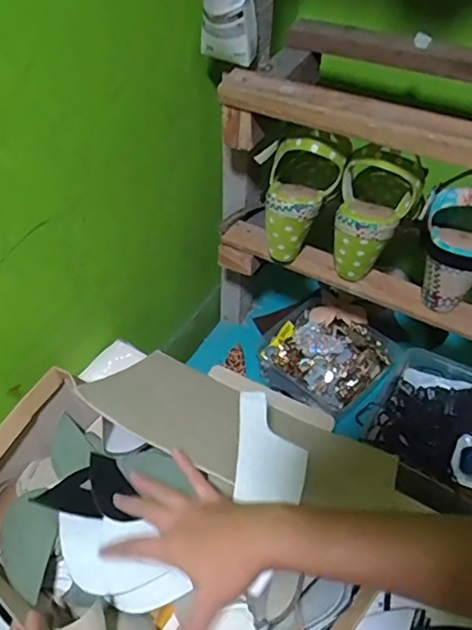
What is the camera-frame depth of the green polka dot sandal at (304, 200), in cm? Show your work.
Edges: (317, 138), (276, 262)
Physical span across the line of sight ≈ 15.1 cm
Span in pixels = √((317 - 276)² + (262 - 138)²) = 131 px
Focal length ≈ 540 px
Depth = focal length × physical span / span in pixels = 540 × 15.1 / 131 = 62.2 cm
